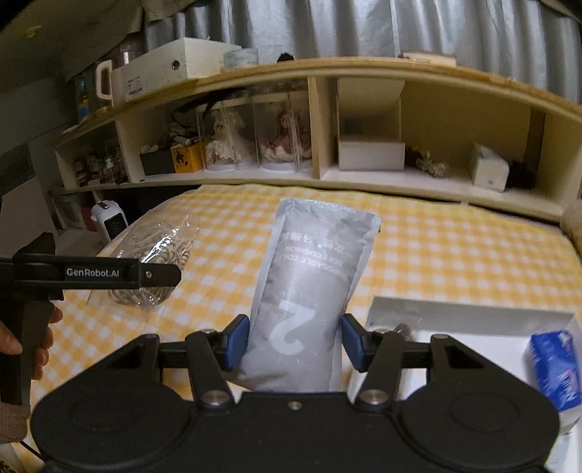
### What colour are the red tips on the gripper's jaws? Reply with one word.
Blue

### Find the depth of the point at 279,136. (Unit: centimeters)
69.2 cm from the camera.

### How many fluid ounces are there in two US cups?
Two US cups hold 16 US fluid ounces.

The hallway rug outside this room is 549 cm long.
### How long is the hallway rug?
549 cm

### How far does the point at 109,222 lie from the point of view of this shot? (Unit: centimeters)
Roughly 72.4 cm.

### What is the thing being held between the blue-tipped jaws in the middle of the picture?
A grey plastic packet

### The white box at 469,313 is it farther from camera than the point at 402,50? Reply YES or NO.
NO

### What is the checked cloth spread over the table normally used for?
It is normally used to cover and protect a table's surface.

